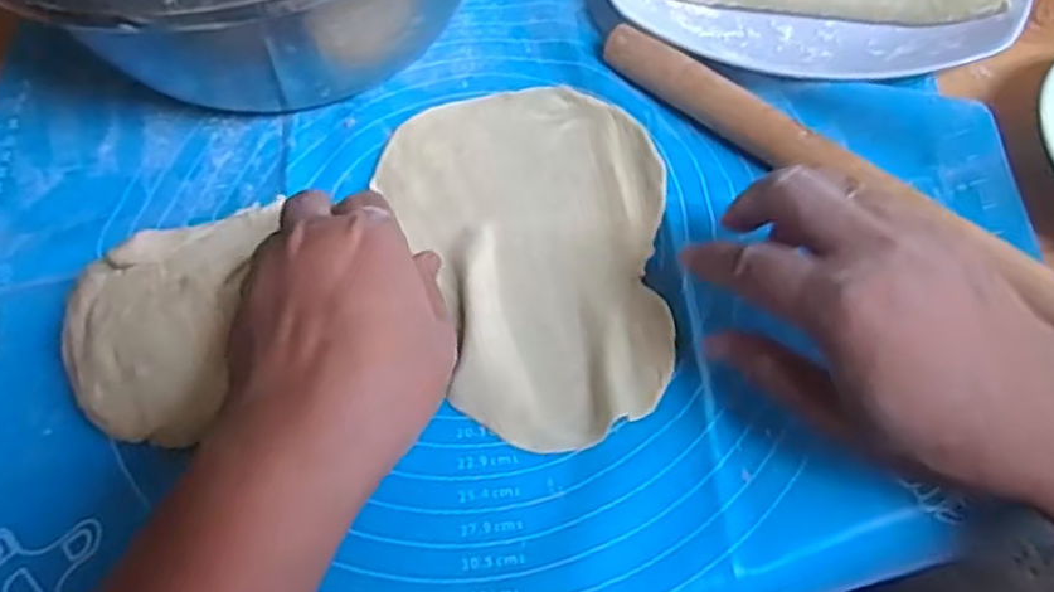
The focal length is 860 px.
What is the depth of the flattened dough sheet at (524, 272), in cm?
39.5
